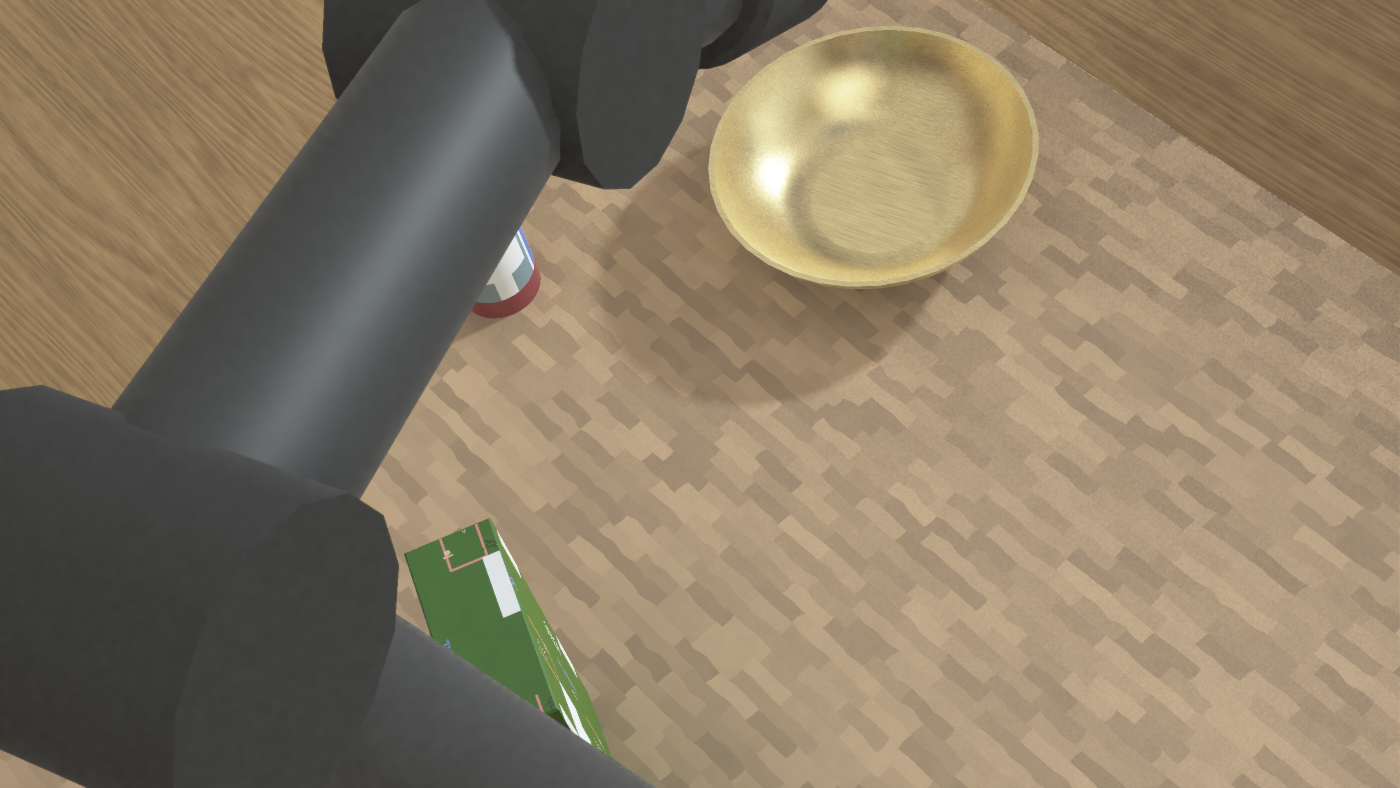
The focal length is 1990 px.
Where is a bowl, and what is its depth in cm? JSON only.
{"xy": [873, 157], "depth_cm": 110.3}
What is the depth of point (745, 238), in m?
1.04
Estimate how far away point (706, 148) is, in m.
1.13
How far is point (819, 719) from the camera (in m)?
0.94
